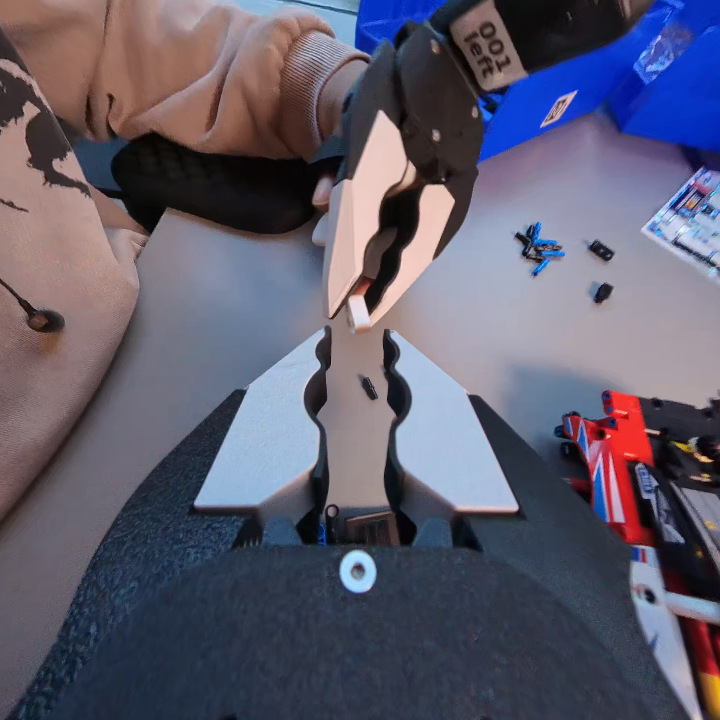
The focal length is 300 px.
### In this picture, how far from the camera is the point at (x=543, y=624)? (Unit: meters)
Roughly 0.044 m

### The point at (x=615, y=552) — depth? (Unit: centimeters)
Roughly 14.4 cm

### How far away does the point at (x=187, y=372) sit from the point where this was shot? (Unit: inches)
Roughly 7.8 in

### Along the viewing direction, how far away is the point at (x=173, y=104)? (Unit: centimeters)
Roughly 23.4 cm

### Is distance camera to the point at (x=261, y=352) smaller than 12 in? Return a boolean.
True

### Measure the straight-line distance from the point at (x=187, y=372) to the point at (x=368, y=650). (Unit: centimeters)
Roughly 19.8 cm

